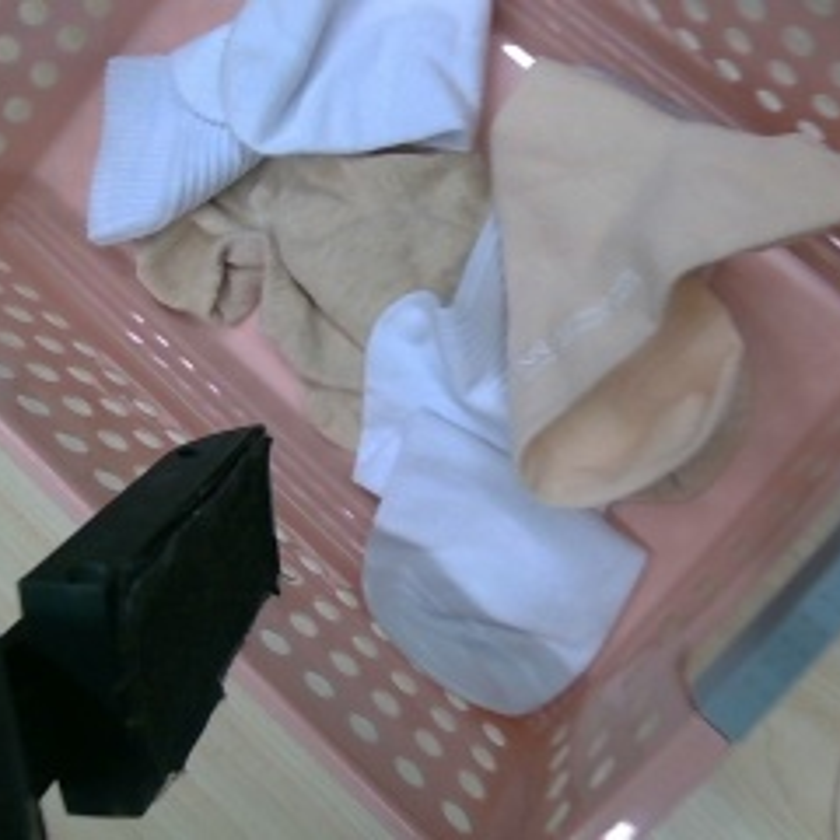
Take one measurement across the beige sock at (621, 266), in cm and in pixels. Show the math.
Actual size ≈ 9.5 cm
Opposite edges: (516, 445), (705, 126)
Apparent size = √((705 − 516)² + (445 − 126)²) = 371 px
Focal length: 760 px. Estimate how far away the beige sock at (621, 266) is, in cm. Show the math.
Distance from the camera = focal length × actual size / apparent size = 760 × 9.5 / 371 = 19.5 cm
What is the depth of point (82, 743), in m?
0.065
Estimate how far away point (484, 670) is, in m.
0.235
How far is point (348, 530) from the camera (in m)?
0.256
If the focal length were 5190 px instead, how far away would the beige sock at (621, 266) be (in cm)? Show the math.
Distance from the camera = focal length × actual size / apparent size = 5190 × 9.5 / 371 = 132.9 cm
